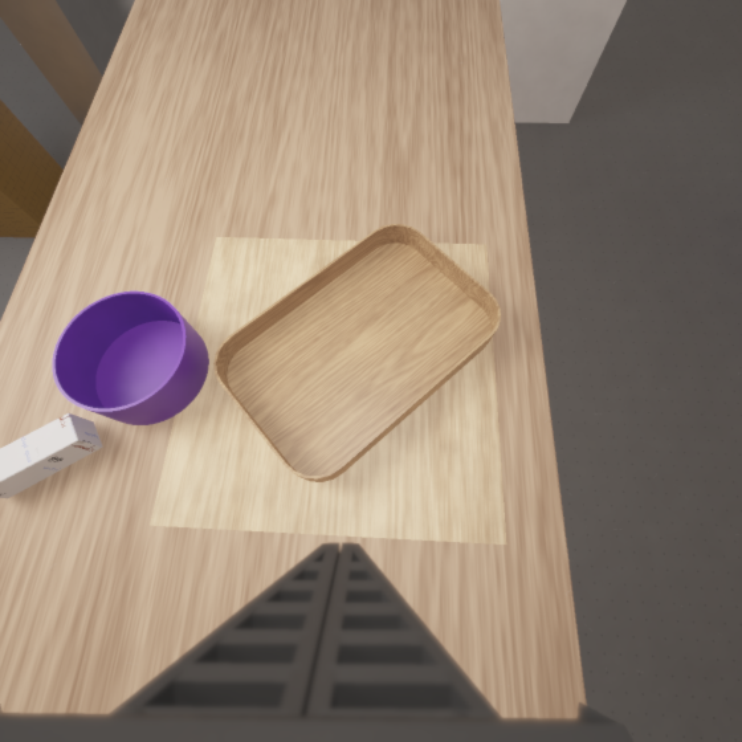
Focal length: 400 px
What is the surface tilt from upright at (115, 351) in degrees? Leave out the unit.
89
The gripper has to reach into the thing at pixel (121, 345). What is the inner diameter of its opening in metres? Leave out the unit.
0.130
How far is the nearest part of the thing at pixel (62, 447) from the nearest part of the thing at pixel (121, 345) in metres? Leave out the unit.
0.015
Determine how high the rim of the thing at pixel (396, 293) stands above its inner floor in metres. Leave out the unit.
0.033
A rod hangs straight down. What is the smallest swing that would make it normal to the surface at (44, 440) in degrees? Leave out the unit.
0
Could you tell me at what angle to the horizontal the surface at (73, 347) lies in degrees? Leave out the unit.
89
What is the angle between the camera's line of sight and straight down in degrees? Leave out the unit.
21
